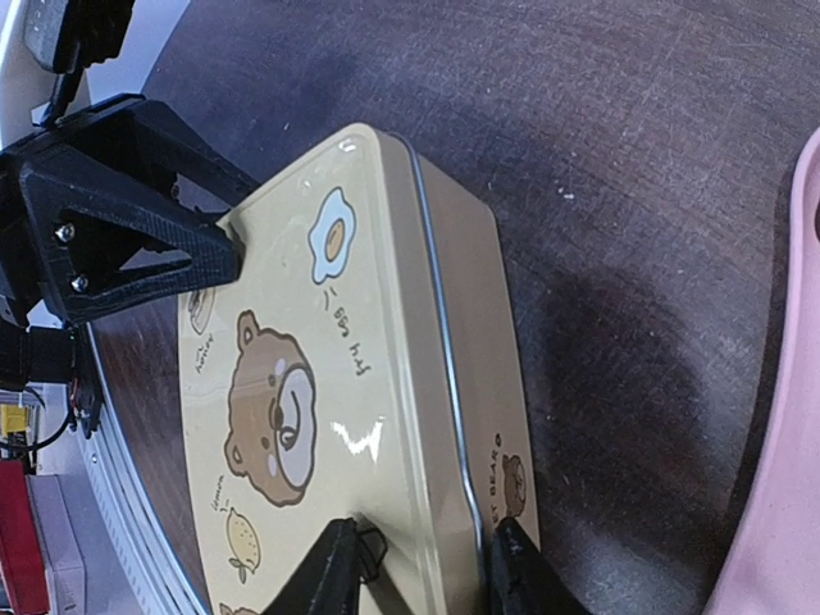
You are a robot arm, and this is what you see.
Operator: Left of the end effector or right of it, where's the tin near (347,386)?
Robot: left
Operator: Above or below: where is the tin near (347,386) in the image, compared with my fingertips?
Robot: above
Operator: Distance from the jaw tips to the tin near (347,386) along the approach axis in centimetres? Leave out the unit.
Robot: 1.7
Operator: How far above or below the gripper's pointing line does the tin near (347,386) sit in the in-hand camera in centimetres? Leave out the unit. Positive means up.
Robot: +3.2
